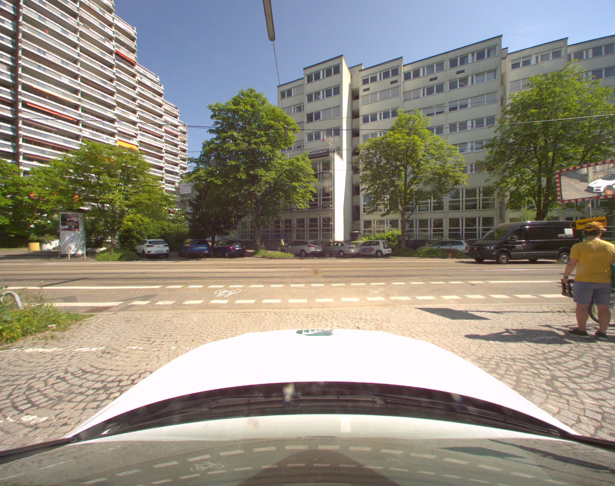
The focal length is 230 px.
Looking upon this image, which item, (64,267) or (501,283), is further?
(64,267)

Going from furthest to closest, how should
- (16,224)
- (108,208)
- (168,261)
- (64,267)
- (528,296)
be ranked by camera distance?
(16,224), (108,208), (168,261), (64,267), (528,296)

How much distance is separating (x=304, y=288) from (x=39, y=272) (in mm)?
13811

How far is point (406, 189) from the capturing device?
835 inches

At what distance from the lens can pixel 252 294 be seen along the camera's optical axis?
692 centimetres

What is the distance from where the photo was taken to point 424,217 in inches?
1237

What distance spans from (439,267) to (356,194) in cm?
2700

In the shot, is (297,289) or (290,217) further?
(290,217)

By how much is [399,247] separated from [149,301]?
23972 millimetres

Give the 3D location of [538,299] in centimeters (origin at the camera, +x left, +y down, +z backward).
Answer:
(-616, 154, -624)

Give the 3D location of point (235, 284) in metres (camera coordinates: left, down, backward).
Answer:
(2.72, 1.51, -8.24)

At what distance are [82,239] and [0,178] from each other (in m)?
23.8

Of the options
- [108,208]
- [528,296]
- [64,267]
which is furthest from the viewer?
[108,208]

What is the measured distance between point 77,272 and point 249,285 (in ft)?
31.4

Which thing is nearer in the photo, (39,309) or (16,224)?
(39,309)

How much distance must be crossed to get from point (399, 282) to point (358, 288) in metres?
1.97

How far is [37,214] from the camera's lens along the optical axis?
3315cm

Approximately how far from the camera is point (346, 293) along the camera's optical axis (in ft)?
22.7

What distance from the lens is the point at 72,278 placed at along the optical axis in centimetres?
946

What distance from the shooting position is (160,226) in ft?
91.2

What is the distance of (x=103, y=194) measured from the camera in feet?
63.2

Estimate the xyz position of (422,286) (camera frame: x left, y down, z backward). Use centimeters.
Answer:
(-373, 148, -774)

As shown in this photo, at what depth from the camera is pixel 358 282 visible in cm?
840
